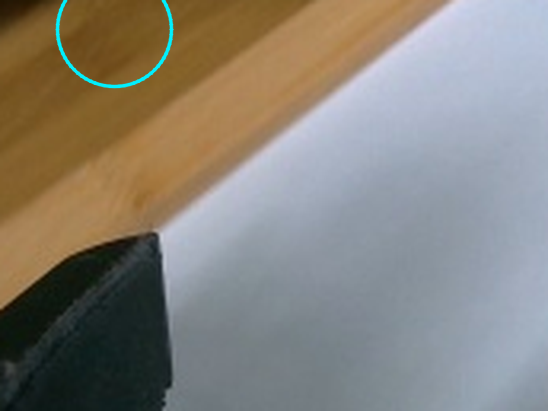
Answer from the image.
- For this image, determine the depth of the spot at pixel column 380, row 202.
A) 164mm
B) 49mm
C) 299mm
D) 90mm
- A) 164mm
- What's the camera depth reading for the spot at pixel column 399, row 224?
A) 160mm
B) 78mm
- A) 160mm
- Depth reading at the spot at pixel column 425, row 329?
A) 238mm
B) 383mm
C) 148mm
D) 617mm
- C) 148mm
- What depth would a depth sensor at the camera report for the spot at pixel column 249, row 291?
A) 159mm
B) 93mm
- A) 159mm
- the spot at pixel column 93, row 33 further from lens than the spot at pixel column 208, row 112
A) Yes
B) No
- A) Yes
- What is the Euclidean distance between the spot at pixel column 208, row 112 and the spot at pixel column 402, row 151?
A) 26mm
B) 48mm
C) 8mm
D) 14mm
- B) 48mm
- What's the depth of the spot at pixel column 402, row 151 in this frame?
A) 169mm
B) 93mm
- A) 169mm
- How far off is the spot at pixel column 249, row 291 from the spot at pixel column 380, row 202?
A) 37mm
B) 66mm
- A) 37mm
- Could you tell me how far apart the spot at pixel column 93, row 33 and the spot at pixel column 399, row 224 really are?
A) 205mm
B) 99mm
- B) 99mm
